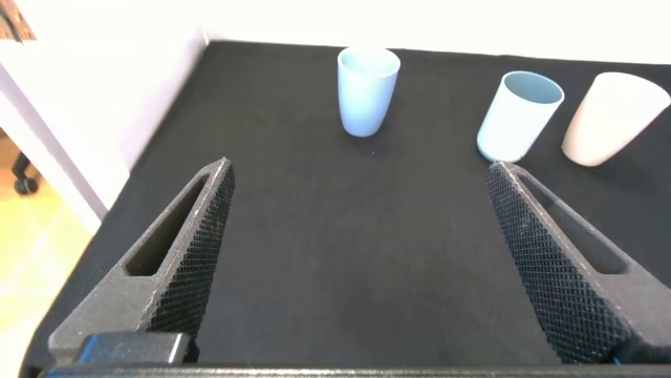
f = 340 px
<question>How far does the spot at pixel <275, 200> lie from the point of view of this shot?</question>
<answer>400 mm, roughly.</answer>
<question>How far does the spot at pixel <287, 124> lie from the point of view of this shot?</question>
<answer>505 mm, roughly.</answer>
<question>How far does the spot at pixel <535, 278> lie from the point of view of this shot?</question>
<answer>90 mm, roughly.</answer>
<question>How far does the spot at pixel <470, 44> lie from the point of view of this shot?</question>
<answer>652 mm, roughly.</answer>
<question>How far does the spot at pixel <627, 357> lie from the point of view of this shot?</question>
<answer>62 mm, roughly.</answer>
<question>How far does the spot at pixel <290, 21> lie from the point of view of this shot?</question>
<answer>657 mm, roughly.</answer>
